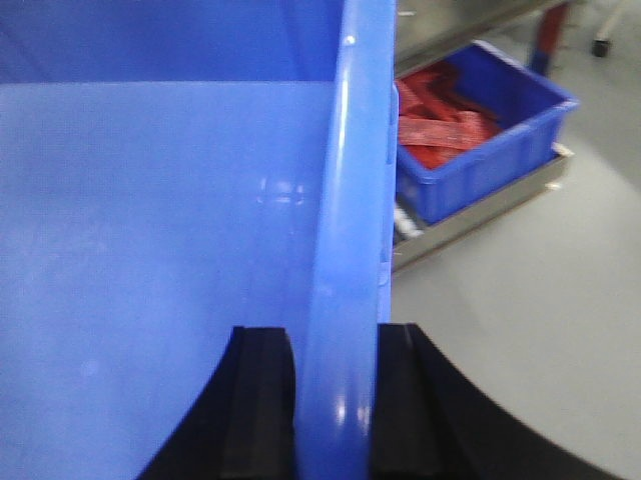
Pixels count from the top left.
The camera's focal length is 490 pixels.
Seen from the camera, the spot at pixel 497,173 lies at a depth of 1.23 m.
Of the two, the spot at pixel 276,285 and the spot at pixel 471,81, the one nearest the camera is the spot at pixel 276,285.
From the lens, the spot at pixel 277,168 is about 0.31 m away.
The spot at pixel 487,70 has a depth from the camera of 1.29 m.
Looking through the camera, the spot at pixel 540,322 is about 1.20 m away.
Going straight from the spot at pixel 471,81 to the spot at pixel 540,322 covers 0.65 m.
